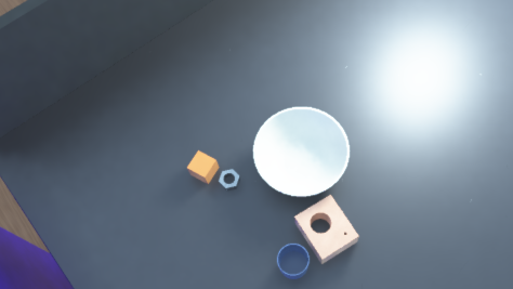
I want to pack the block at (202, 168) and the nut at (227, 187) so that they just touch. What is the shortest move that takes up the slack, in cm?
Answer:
1.4
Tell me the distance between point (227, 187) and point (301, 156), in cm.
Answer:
14.3
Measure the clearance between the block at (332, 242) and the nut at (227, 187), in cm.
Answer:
12.0
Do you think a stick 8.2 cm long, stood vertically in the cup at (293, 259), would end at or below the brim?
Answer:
No
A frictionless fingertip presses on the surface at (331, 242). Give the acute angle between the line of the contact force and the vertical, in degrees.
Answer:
0
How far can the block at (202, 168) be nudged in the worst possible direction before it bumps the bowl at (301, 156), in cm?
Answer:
7.0
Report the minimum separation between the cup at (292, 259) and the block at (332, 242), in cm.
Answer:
1.4
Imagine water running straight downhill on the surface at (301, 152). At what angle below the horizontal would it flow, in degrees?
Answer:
0
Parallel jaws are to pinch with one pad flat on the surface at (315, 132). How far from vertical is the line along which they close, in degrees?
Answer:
46
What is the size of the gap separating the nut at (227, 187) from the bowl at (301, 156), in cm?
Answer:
4.4
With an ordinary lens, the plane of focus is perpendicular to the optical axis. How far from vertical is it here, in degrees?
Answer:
67
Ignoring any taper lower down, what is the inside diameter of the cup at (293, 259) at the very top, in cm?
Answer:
4.9
